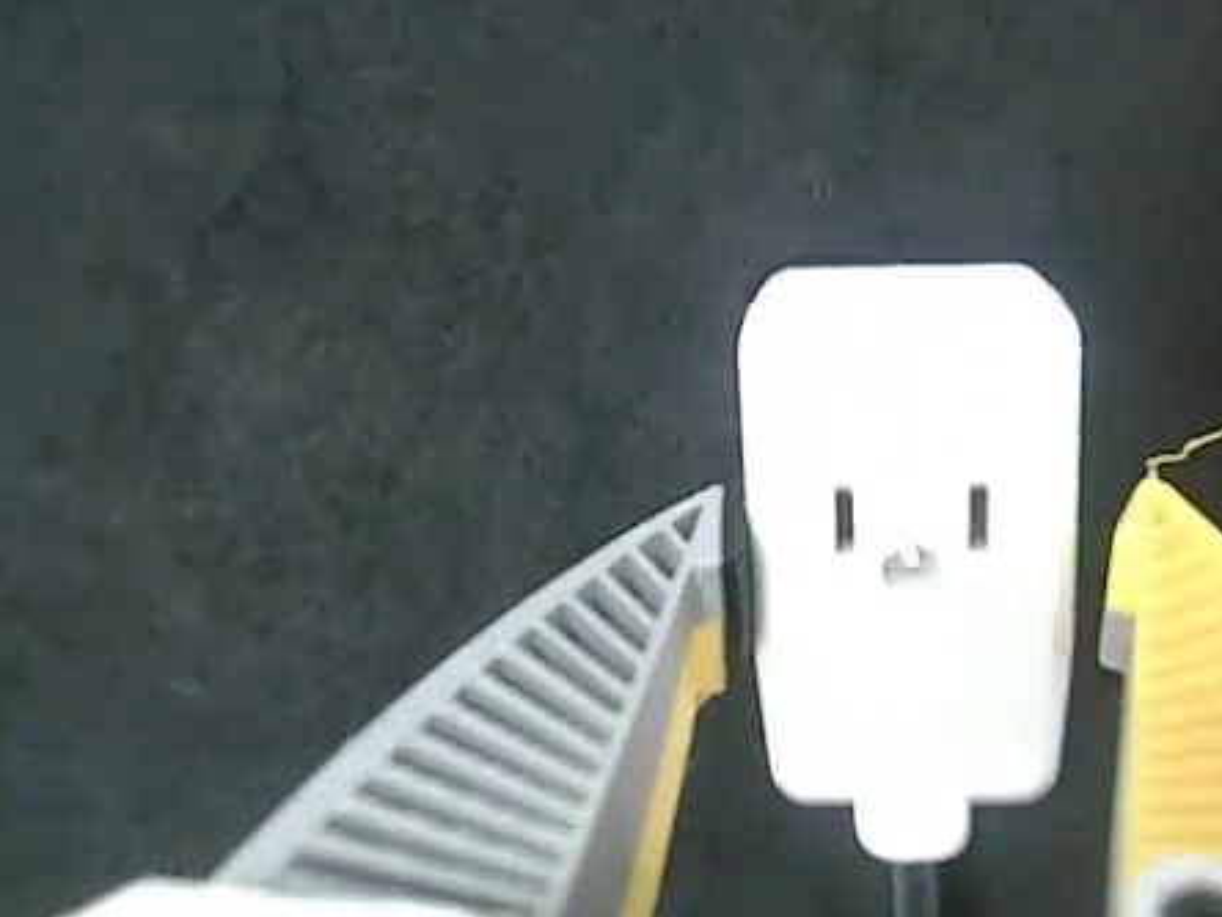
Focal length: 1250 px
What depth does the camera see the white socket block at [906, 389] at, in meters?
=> Estimated at 0.105 m.
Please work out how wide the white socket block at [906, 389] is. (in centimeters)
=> Something like 2.8 cm.
